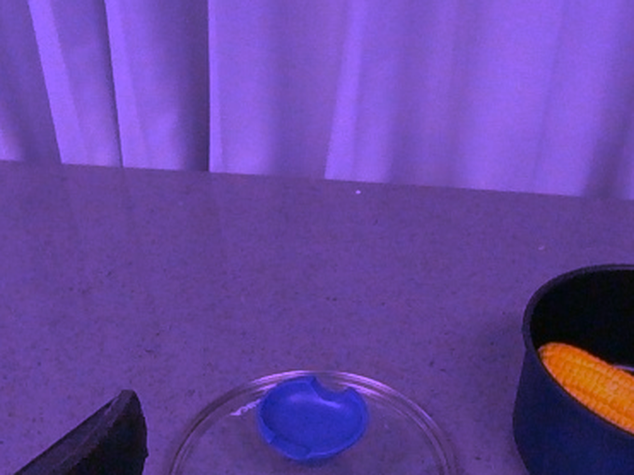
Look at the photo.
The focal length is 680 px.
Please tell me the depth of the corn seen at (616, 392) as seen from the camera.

About 37.7 cm.

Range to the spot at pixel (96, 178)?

About 76.8 cm.

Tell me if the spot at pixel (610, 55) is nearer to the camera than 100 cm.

Yes.

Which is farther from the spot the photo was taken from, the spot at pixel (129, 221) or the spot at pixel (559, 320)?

The spot at pixel (129, 221).

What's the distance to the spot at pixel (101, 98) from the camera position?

About 75.0 cm.

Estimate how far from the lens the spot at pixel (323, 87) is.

About 71.6 cm.

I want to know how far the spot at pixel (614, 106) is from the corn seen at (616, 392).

About 40.3 cm.

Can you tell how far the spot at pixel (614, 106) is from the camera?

About 68.7 cm.

